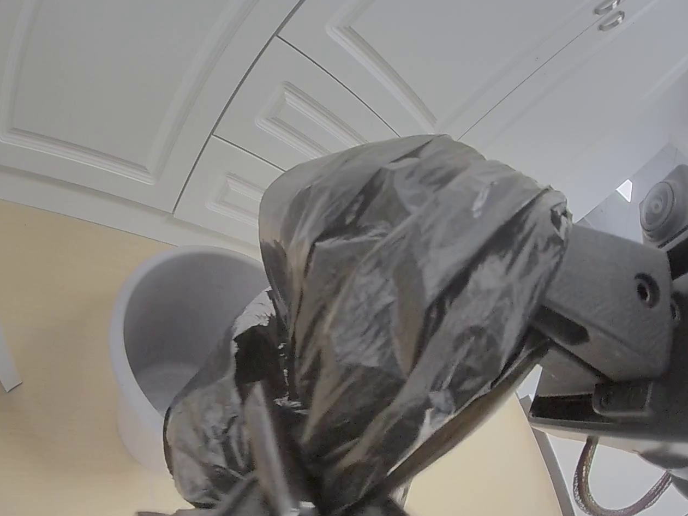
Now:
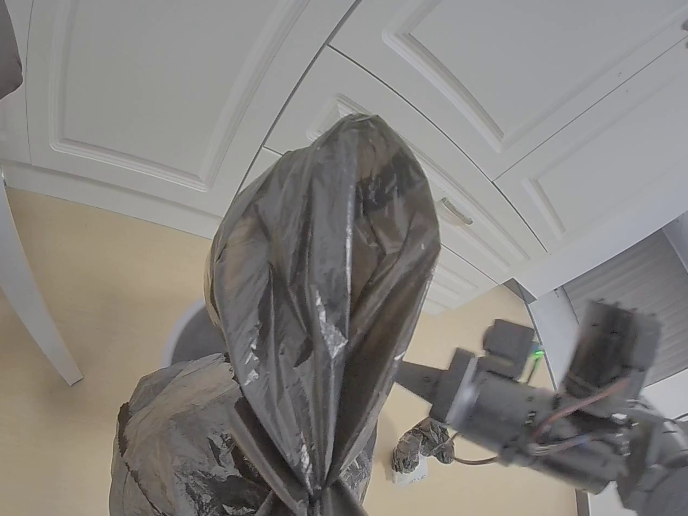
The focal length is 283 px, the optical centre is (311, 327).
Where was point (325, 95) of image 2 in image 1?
[272, 84]
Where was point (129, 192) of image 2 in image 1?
[72, 188]
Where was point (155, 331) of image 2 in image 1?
[100, 331]
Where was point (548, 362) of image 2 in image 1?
hidden
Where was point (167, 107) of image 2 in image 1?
[118, 94]
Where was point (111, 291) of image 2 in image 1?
[50, 289]
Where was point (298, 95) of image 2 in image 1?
[247, 83]
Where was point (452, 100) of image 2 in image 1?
[388, 88]
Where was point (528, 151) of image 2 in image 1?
[459, 136]
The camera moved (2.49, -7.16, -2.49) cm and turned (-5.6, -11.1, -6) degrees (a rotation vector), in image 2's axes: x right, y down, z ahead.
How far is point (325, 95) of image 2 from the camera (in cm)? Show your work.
In image 1: (272, 84)
Lens distortion: too large to triangulate
Depth ≈ 33.2 cm
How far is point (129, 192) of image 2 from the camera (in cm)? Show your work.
In image 1: (72, 188)
Lens distortion: too large to triangulate
Depth ≈ 44.8 cm
